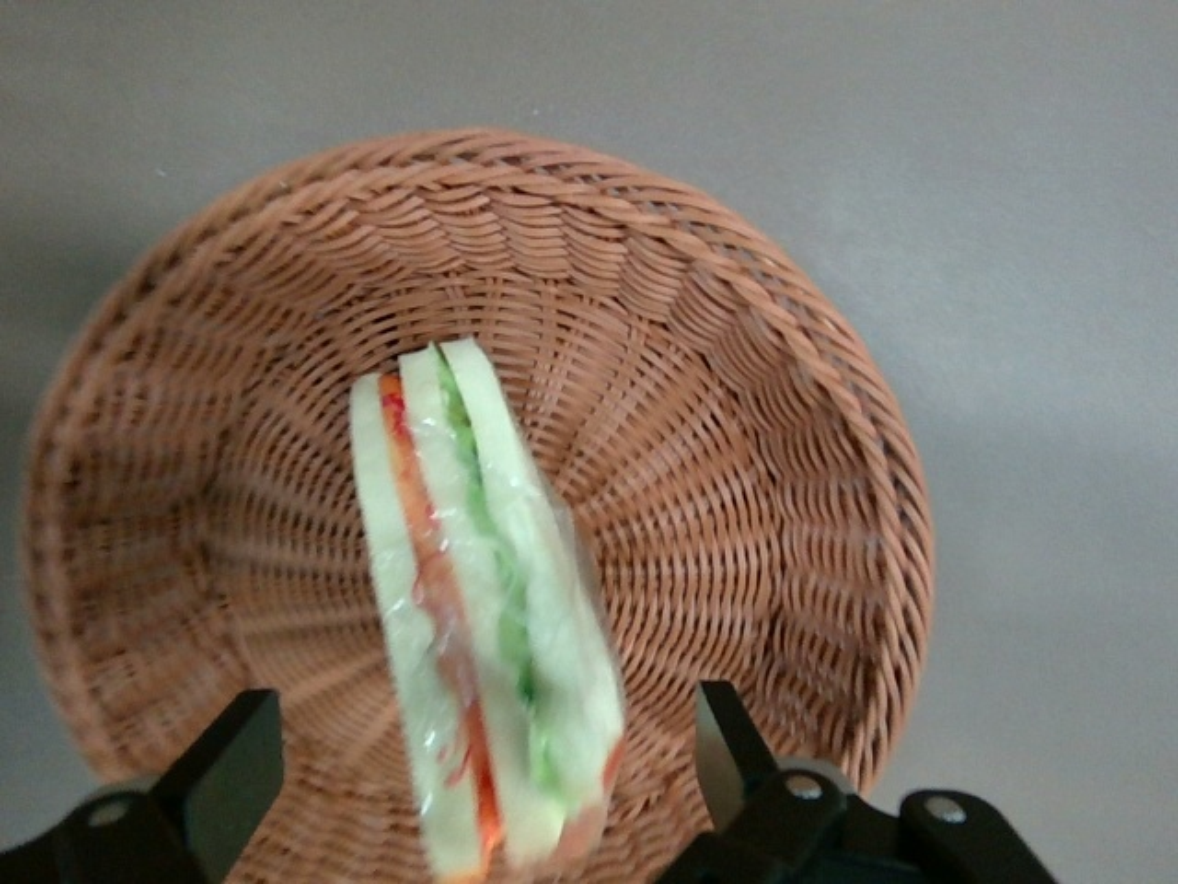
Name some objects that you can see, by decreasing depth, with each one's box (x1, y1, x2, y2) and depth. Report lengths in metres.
brown wicker basket: [24, 131, 931, 884], 0.258 m
wrapped sandwich: [352, 339, 624, 882], 0.174 m

